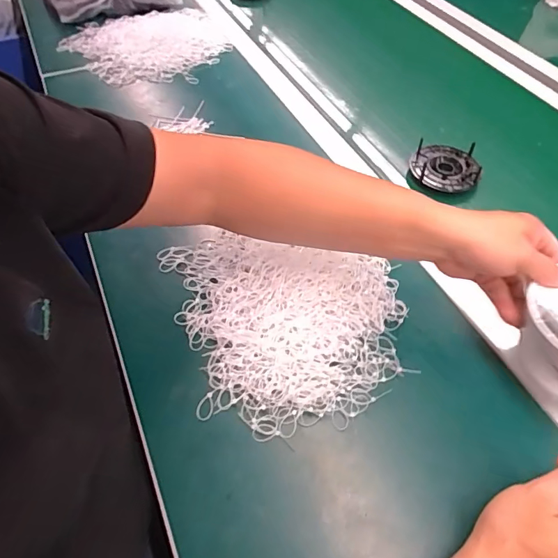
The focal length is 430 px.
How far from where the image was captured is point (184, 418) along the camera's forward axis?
1.383ft

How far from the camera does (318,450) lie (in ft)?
1.290

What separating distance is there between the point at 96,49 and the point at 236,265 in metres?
0.577

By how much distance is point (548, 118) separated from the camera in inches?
29.85

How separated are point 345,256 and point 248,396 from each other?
18.7 centimetres

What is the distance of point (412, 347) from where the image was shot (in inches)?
17.54

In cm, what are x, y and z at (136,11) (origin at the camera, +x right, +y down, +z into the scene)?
(-28.9, -55.0, 89.7)

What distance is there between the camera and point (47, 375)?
322 mm

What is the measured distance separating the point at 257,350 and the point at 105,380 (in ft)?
0.436

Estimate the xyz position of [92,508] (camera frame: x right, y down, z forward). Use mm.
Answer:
(-125, 155, 318)

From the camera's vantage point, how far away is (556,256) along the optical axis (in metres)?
0.378

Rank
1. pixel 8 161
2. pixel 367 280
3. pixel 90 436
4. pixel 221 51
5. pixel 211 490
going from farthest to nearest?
pixel 221 51 → pixel 367 280 → pixel 211 490 → pixel 90 436 → pixel 8 161

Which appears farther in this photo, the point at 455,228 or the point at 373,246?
the point at 373,246

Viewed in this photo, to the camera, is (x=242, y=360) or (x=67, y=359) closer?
(x=67, y=359)

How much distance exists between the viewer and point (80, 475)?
1.040ft

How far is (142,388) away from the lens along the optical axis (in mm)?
444

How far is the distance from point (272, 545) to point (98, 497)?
136 mm

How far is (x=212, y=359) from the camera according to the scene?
0.441 m

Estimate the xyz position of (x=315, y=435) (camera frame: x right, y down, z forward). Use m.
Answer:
(0.035, 0.142, 0.399)

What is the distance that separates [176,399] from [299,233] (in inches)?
7.80

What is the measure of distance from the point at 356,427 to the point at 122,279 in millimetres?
300

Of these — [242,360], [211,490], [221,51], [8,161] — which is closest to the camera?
[8,161]

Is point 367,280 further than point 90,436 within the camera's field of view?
Yes
